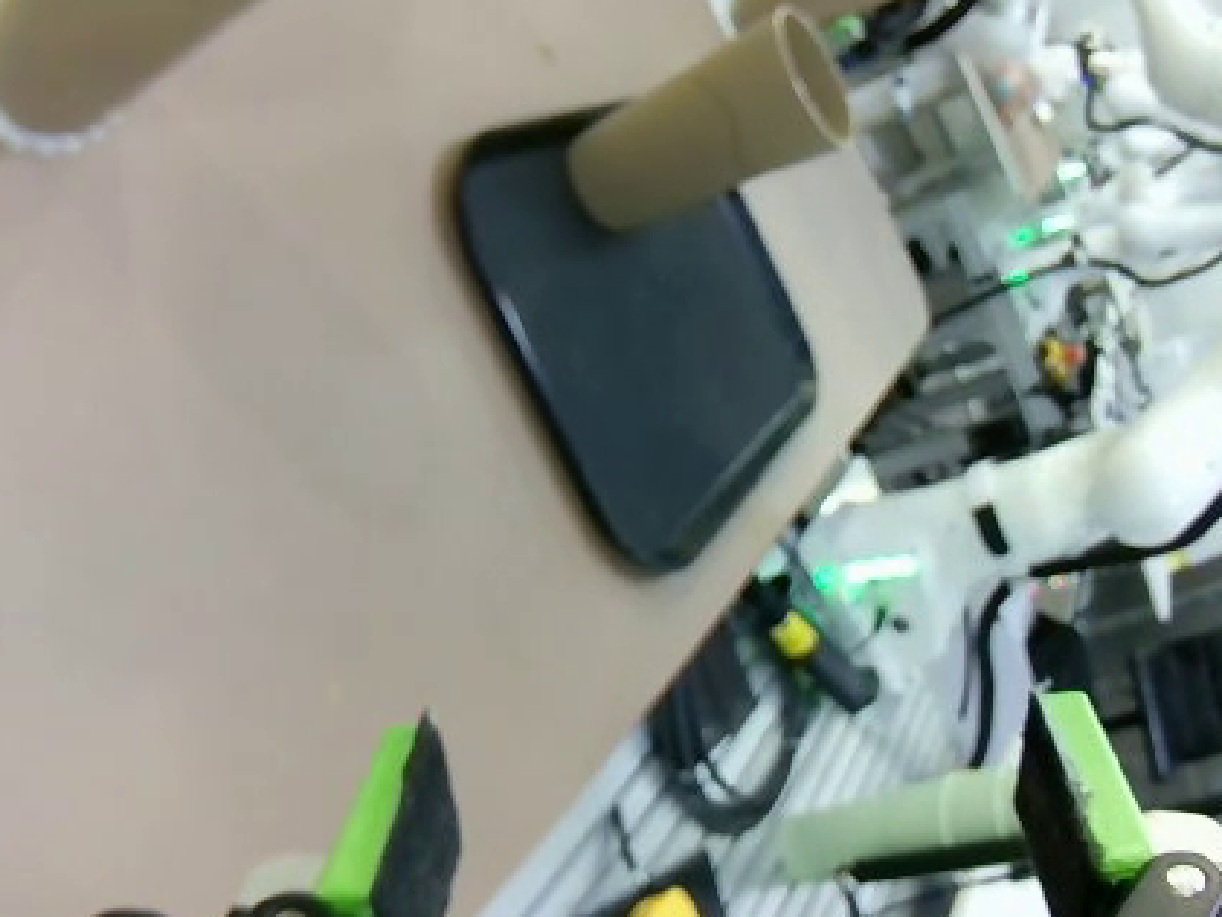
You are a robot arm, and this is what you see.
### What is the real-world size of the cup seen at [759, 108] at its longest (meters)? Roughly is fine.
0.17

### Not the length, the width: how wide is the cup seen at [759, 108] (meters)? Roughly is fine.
0.07

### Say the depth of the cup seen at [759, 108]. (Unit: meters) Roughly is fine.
0.55

